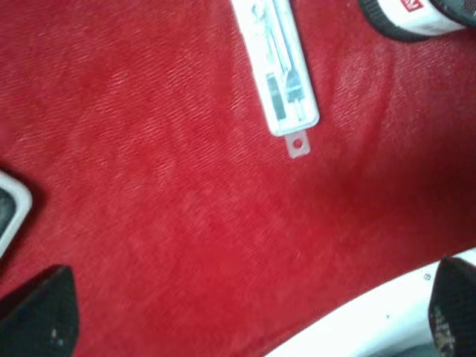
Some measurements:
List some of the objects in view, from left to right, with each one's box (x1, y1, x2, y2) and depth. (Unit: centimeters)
- white plastic object: [0, 171, 32, 257], 30.7 cm
- white plastic object: [232, 0, 319, 136], 30.8 cm
- black and white cylinder: [359, 0, 476, 42], 28.0 cm

